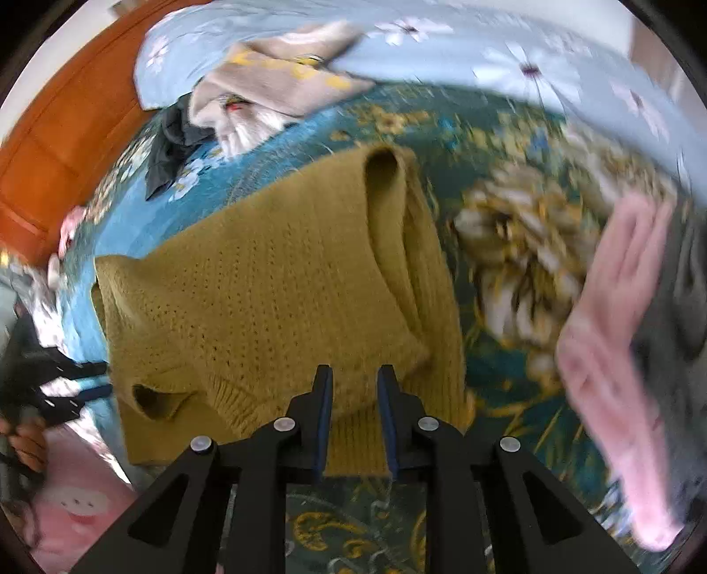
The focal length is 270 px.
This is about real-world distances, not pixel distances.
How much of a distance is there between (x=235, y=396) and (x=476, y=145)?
0.341m

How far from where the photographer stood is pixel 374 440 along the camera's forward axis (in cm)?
16.9

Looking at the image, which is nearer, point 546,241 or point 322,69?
point 546,241

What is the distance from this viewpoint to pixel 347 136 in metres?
0.298

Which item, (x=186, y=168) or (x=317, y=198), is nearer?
(x=317, y=198)

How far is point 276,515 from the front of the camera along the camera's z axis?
0.151ft

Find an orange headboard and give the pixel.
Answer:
(66,123)

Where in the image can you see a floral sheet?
[507, 58]

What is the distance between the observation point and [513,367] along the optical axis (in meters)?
0.170

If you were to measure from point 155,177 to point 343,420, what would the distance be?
51.8 cm

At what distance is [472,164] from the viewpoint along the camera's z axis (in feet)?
0.784

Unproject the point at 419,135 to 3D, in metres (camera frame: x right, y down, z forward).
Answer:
(0.077, -0.194, 0.270)

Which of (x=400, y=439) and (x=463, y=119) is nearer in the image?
(x=400, y=439)

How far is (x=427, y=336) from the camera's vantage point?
183 millimetres

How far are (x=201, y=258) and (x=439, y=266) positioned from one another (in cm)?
22.1

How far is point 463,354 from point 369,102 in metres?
0.360

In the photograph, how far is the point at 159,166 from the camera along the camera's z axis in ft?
1.202

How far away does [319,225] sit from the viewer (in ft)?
0.708

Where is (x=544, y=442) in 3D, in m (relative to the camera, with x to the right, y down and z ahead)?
(0.140, 0.103, 0.143)

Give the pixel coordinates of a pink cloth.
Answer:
(619,331)
